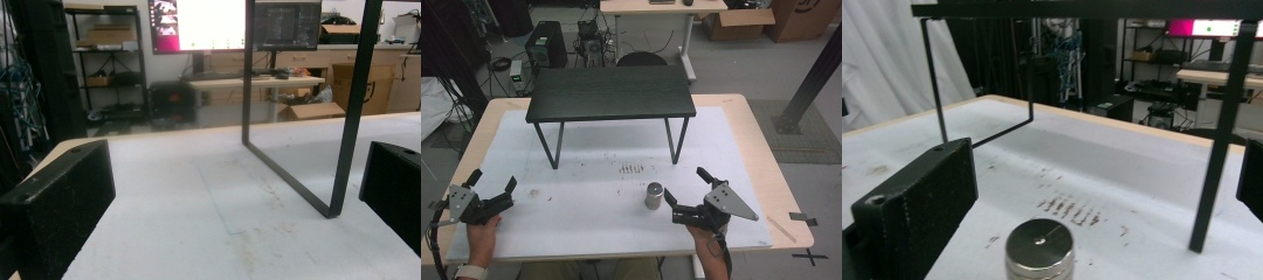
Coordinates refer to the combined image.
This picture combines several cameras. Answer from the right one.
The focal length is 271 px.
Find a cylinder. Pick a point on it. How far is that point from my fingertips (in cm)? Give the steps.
Where the fingertips would meet: at (1102, 146), depth ≈ 11.2 cm
Cylinder: at (1040, 246), depth ≈ 15.4 cm
Ahead = object depth − fingertip depth = 15.4 − 11.2 = 4.2 cm
Right of the fingertips ≈ -3.3 cm
Down from the fingertips ≈ 6.0 cm
Straight-line distance = √(ahead² + right² + down²) = √(4.2² + (-3.3)² + 6.0²) = 8.0 cm
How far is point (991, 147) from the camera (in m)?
0.450
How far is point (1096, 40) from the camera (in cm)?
244.6
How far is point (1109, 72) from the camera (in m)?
2.606
